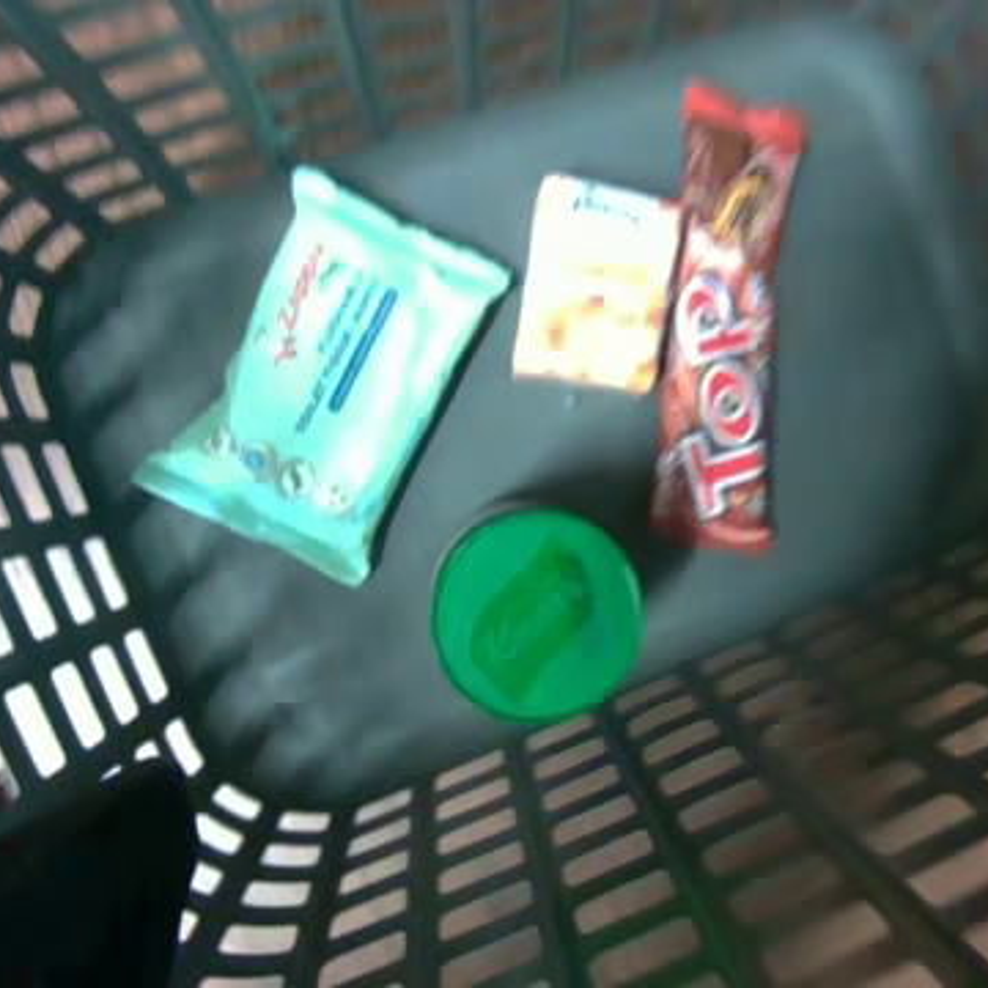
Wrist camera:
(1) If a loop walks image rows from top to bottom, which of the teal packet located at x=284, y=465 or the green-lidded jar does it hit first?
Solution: the teal packet
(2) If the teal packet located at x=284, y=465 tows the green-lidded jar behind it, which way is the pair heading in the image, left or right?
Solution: left
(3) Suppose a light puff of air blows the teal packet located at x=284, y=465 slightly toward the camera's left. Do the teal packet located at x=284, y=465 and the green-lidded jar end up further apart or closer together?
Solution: further apart
